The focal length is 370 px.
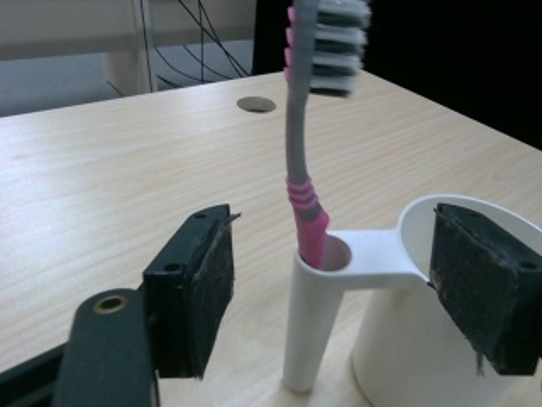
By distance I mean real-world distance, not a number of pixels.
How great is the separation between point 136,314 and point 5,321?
0.193 m

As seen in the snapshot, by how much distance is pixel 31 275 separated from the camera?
0.235 meters

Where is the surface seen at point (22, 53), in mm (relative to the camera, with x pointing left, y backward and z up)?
(831, -1315, 506)

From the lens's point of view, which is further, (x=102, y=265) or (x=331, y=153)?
(x=331, y=153)

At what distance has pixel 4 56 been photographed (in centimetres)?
129.5

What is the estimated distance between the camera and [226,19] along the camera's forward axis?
65.52 inches

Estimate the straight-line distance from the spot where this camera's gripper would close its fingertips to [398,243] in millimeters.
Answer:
40

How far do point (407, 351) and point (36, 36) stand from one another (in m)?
1.564

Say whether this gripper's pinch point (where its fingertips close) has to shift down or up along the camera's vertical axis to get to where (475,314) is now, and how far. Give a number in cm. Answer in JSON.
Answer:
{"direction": "down", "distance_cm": 1.8}

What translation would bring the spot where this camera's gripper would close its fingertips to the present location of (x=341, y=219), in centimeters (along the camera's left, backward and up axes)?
(-3.9, -19.0, -0.6)

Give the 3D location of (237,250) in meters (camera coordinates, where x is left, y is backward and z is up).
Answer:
(0.023, -0.266, -0.033)

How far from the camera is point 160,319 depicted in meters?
0.072

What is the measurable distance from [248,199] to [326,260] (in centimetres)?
17.9

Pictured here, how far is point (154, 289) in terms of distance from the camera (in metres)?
0.071

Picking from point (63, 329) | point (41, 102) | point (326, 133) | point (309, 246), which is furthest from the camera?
point (41, 102)

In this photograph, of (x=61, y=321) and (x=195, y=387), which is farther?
(x=61, y=321)

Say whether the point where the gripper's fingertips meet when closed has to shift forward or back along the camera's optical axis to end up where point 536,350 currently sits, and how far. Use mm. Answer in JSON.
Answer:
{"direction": "back", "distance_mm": 45}

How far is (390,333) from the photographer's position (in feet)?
0.505

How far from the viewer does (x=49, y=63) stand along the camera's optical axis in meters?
2.124

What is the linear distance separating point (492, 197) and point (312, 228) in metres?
0.312

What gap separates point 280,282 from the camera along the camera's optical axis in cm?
24.5

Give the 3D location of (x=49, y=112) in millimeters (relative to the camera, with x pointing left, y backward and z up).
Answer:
(229, -405, 95)

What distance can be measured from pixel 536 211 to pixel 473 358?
11.24 inches

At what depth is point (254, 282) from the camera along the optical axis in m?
0.244

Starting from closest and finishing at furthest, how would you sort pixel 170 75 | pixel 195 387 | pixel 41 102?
1. pixel 195 387
2. pixel 41 102
3. pixel 170 75

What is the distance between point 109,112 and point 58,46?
3.895 ft

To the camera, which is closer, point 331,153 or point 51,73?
point 331,153
